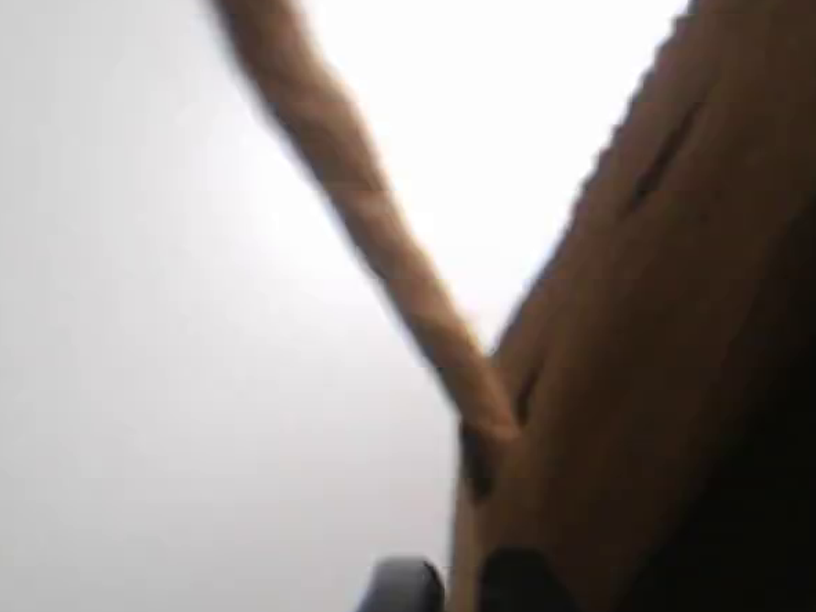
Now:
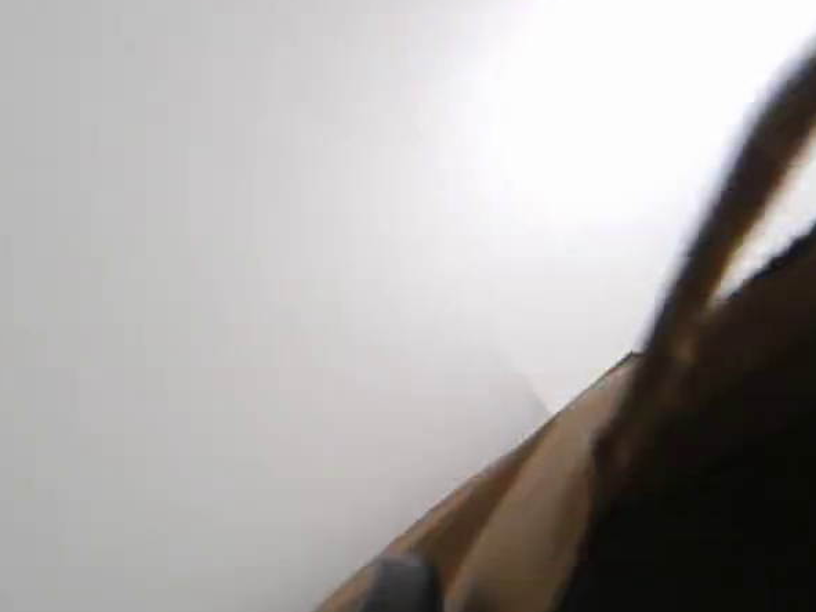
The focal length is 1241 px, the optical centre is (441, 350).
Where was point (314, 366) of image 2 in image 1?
[143, 341]
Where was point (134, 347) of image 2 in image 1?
out of view
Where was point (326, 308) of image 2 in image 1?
[156, 284]
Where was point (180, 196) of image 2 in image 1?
[0, 169]
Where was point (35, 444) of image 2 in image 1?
out of view
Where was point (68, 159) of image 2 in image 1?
out of view
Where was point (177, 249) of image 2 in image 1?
out of view
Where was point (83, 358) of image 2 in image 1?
out of view
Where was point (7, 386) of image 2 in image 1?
out of view
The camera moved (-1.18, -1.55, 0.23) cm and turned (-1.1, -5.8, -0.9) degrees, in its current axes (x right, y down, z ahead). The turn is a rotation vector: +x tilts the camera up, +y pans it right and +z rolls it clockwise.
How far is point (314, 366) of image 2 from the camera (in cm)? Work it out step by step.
Same point in image 1: (143, 341)
Lens distortion: small
With the camera's turn undone = (143, 341) rotated by (1.1, 5.8, 0.9) degrees = (273, 314)
Disparity in y = 314 - 366 = -52 px
Pixels from centre = 314 - 350 = -36 px
Depth = (focal length * move down - pixels from centre * move ahead) / disparity = (1241 * (-1.55) - (-36) * 0.23) / (-52) = (-1923.55 - (-8.28)) / (-52) = -1915.27 / (-52) = 36.8 cm
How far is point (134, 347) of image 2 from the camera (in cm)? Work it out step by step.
Same point in image 1: out of view, so can't triangulate
Depth: about 34.7 cm
